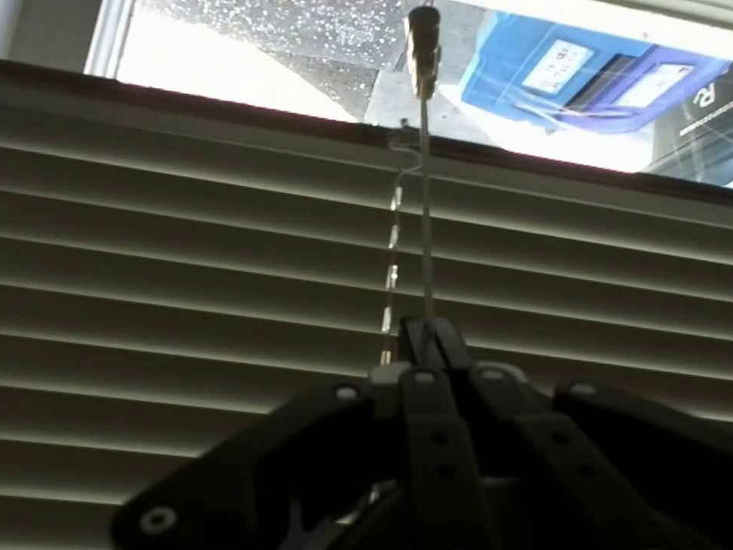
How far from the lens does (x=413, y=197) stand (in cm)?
25.8

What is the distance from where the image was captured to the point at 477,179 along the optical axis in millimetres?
269

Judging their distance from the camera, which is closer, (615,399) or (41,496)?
(615,399)

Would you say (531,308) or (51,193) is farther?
(531,308)

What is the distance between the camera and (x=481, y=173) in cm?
27.0

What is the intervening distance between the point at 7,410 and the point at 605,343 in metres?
0.253

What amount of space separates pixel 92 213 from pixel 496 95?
5.732 ft

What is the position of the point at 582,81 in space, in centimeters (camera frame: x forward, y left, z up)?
(168.8, -62.9, 56.6)

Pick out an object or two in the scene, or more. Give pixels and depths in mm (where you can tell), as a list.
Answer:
- pull cord [427,222]
- blinds [142,298]: 219 mm

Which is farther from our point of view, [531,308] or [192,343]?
[531,308]

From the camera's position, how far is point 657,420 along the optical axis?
113 mm

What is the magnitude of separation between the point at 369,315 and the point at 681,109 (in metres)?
2.327

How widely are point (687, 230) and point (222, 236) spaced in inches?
9.03

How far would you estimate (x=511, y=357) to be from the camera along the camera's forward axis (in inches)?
9.98

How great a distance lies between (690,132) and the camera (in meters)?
2.117

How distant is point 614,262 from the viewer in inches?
10.94

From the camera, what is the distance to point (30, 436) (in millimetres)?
199

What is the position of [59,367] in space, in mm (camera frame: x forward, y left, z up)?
(206, 117, -35)
